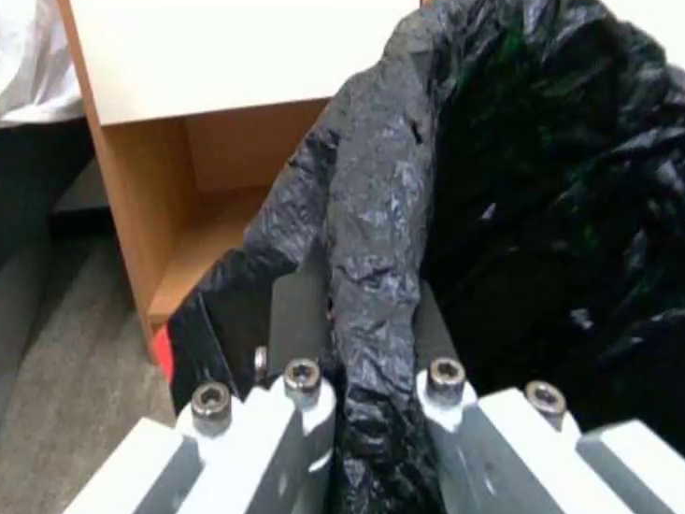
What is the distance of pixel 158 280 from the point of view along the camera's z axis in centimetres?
64.6

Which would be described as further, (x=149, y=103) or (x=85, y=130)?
(x=85, y=130)

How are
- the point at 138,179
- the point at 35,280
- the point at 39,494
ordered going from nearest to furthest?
the point at 39,494, the point at 138,179, the point at 35,280

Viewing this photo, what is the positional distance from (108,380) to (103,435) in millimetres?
80

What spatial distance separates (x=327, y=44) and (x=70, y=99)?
0.312 meters

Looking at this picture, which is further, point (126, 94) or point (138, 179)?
point (138, 179)

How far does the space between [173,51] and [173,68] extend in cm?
1.3

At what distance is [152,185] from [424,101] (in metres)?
0.578

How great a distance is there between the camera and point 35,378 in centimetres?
59.9

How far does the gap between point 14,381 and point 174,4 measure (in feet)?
1.478

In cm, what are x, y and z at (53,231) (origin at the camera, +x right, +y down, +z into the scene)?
(-56.9, -3.8, 84.9)

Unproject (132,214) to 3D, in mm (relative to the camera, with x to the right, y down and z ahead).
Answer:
(-270, -41, 564)

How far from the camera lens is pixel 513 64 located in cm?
18.0

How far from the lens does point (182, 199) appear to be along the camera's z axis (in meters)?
0.772

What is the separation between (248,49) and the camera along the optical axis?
0.477m

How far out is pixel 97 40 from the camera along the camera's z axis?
46.4 centimetres

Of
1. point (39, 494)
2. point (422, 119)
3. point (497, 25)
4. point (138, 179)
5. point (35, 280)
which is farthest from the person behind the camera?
point (35, 280)

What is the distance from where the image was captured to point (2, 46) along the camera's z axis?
1.116 ft

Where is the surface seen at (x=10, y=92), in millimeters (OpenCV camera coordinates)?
(-328, -123, 422)

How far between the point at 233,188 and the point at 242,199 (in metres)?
0.045

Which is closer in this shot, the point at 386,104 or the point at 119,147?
the point at 386,104

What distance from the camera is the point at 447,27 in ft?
0.530

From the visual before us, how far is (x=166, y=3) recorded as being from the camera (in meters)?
0.454
